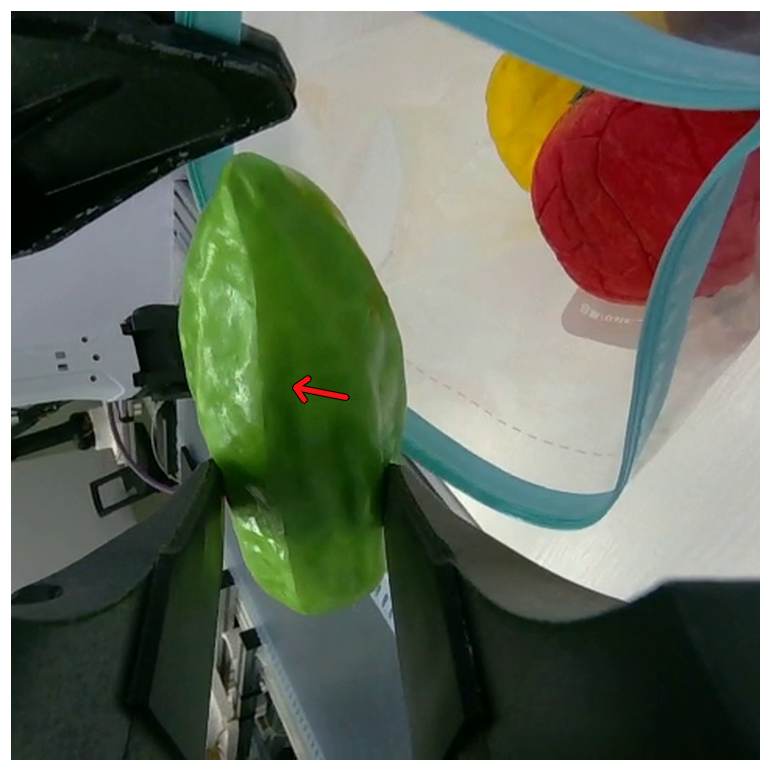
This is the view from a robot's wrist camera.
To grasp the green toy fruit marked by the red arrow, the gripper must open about 46 millimeters.
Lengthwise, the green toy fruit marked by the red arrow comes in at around 104 millimeters.
